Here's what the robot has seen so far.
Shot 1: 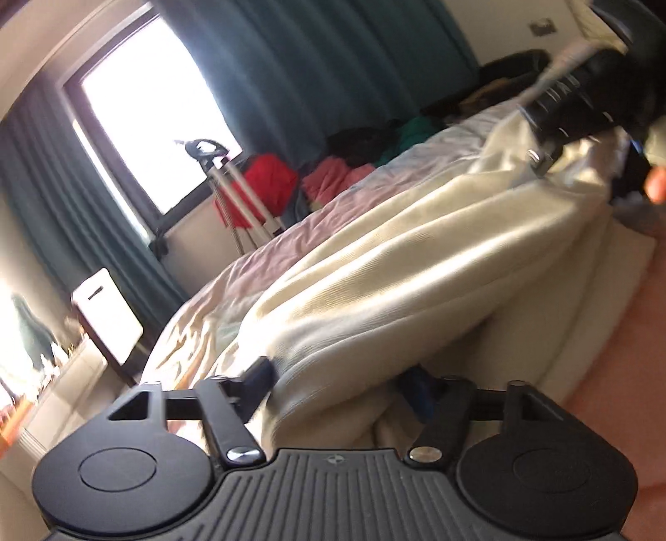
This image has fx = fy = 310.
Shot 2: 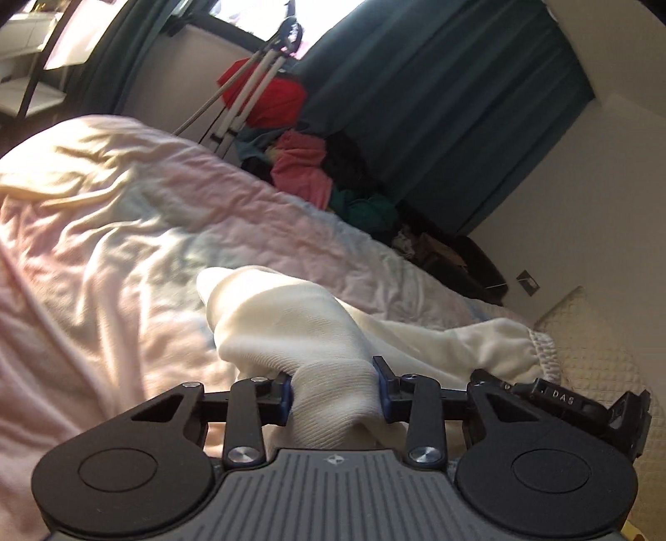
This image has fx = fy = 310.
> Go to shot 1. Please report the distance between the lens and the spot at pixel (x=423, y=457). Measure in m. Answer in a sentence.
I'd estimate 0.06 metres.
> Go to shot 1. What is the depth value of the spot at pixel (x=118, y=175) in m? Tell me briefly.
Around 1.49 metres.
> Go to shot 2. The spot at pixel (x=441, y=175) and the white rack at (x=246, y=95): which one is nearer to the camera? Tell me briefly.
Should be the white rack at (x=246, y=95).
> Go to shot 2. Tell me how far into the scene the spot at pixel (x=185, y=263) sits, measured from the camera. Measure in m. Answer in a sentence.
It's 0.37 metres away.
